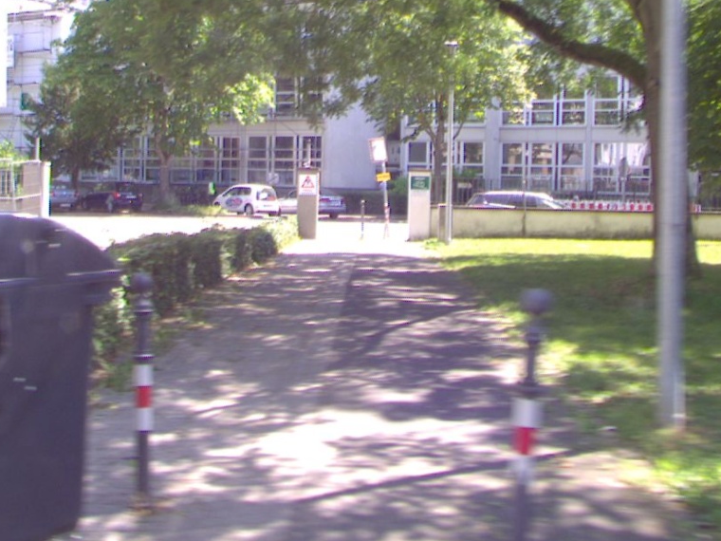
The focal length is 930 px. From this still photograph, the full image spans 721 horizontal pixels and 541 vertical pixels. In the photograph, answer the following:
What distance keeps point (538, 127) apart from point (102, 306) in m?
54.1

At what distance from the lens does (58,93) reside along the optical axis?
47969mm

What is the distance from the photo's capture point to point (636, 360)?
24.5 feet

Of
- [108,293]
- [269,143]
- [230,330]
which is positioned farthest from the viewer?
[269,143]

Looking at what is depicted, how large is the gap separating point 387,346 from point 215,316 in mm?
2256

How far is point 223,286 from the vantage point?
12.2 m

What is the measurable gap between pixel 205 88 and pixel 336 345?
8636 mm

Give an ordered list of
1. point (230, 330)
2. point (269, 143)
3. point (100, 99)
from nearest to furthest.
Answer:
point (230, 330), point (100, 99), point (269, 143)

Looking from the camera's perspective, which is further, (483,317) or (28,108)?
(28,108)

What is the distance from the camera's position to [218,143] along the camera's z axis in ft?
181

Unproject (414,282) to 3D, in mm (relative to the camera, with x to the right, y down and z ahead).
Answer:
(742, 144, 13259)

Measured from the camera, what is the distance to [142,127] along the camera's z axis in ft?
160

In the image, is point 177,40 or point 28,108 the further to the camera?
point 28,108

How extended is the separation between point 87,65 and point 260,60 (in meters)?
30.4

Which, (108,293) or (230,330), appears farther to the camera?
(230,330)

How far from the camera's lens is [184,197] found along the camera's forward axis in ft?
173

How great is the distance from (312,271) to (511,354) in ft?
23.9

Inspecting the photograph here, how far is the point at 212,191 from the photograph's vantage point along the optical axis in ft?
169

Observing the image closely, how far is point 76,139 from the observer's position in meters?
51.2

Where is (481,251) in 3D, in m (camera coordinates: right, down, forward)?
(2.60, -0.43, 20.43)

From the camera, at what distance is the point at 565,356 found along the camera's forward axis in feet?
24.9

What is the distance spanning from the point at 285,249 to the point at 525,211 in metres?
7.54

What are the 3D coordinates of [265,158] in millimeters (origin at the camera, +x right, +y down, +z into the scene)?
(-5631, -6285, 53982)
